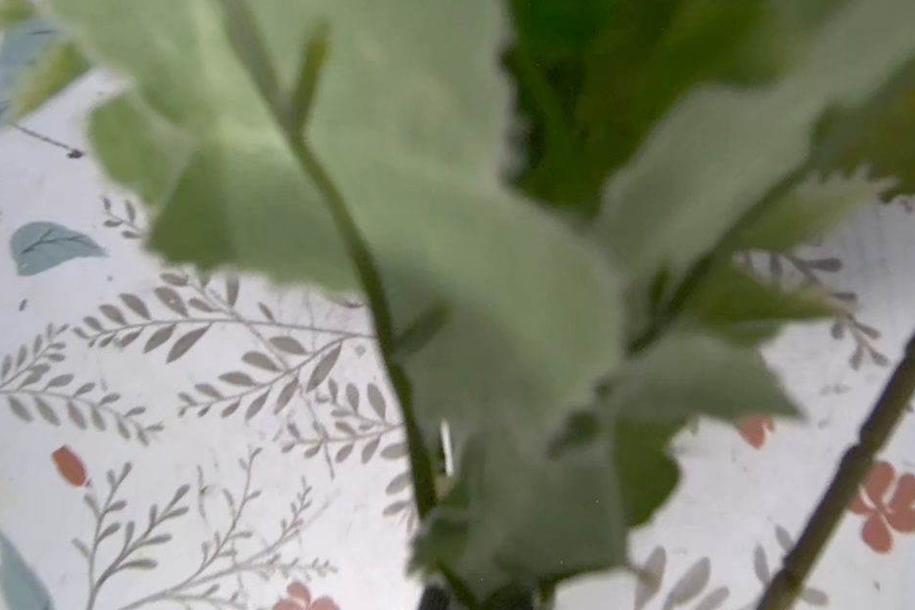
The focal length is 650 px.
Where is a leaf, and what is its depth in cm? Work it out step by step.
Pixel: (46, 243)
Opposite edges: (12, 253), (85, 234)
Span in pixels = sqrt((85 - 12)^2 + (253 - 234)^2) = 75 px
Actual span ≈ 1.8 cm
Depth = focal length * actual span / span in pixels = 650 * 1.8 / 75 = 15.6 cm
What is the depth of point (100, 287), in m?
0.15
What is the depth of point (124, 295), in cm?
15.0
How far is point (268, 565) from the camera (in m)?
0.15
